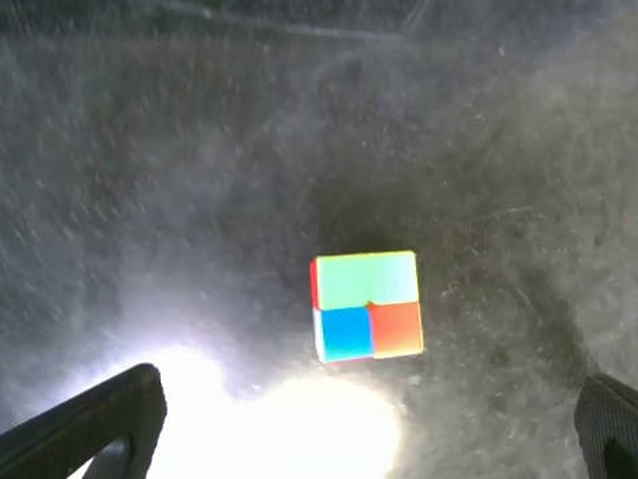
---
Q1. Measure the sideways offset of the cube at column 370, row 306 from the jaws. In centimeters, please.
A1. left: 0.3

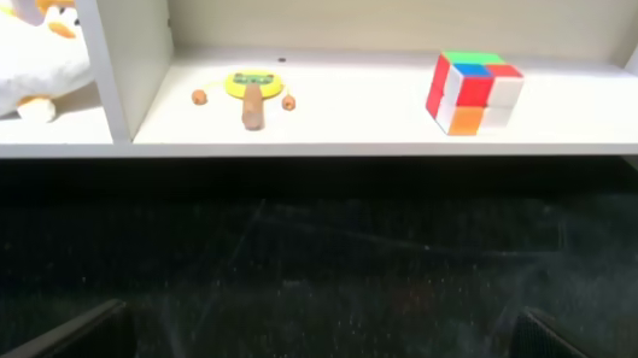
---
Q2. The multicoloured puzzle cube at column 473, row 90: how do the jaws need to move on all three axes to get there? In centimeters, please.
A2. right: 10.6, then up: 0.1, then forward: 21.8

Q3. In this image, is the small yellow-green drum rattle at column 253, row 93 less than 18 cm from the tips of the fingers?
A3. no

